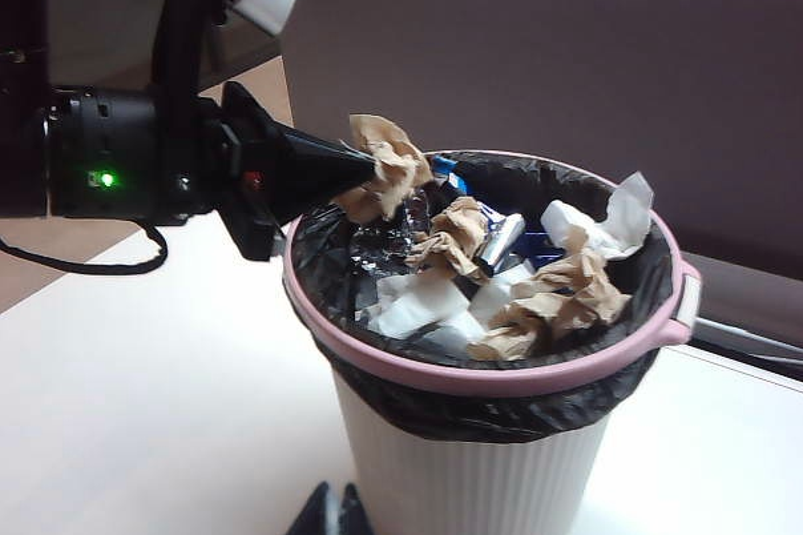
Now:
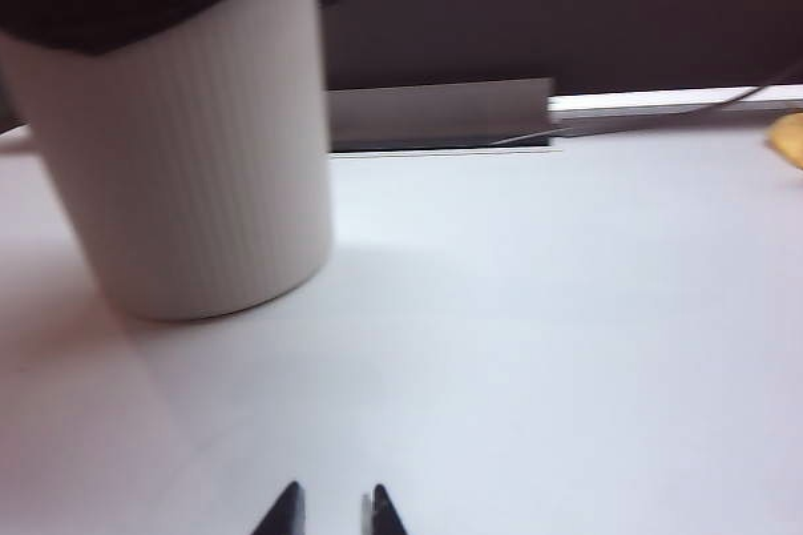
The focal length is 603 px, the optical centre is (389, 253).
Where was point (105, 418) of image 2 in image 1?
out of view
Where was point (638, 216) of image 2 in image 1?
out of view
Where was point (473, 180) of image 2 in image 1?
[744, 435]
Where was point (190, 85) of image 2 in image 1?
[512, 468]
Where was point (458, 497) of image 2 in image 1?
out of view
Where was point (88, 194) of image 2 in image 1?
[388, 485]
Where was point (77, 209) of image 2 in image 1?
[373, 480]
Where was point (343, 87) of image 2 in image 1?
hidden
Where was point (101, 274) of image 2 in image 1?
[375, 510]
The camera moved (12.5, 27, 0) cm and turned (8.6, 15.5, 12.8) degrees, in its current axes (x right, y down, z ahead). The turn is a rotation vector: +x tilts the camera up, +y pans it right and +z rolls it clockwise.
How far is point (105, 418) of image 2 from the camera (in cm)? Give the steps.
In image 1: out of view, so can't triangulate
Depth ≈ 35.4 cm
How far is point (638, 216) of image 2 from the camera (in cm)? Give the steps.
In image 1: out of view, so can't triangulate
Depth ≈ 50.2 cm
